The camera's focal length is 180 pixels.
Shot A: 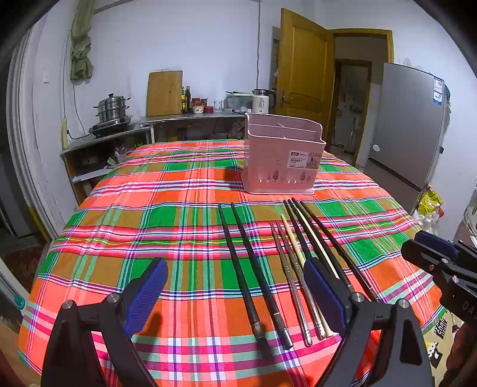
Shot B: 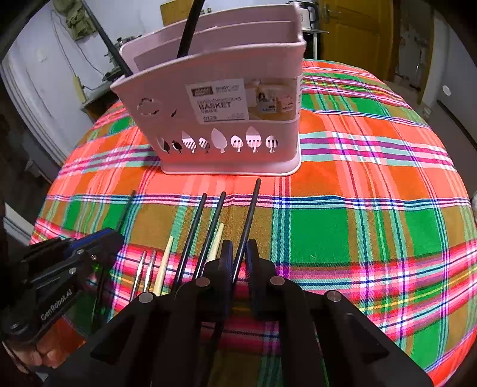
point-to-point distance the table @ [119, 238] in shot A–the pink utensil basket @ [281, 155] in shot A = 293 mm
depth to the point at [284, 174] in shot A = 329 mm
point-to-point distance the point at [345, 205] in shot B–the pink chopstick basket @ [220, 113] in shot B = 117 mm
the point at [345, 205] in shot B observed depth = 128 mm
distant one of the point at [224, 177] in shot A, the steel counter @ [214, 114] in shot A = The steel counter @ [214, 114] in shot A
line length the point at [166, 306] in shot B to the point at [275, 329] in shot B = 72 mm
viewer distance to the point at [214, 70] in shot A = 1402 mm
